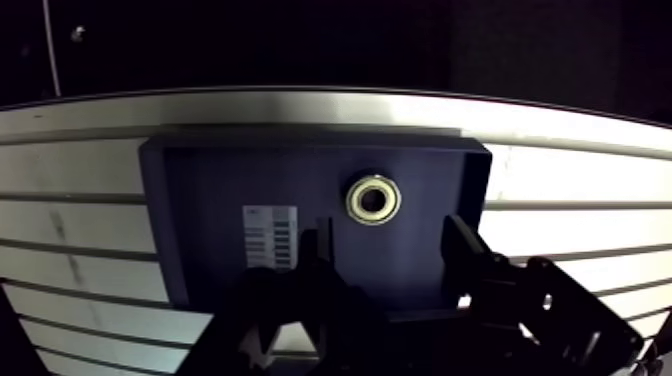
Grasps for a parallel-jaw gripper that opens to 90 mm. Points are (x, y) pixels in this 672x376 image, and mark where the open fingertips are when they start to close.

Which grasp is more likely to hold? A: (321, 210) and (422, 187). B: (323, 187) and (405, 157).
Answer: A

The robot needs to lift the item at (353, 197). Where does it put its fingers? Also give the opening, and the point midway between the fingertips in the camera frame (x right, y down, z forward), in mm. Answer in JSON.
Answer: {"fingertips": [[330, 207], [412, 182]], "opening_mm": 55, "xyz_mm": [32, 2, 243]}

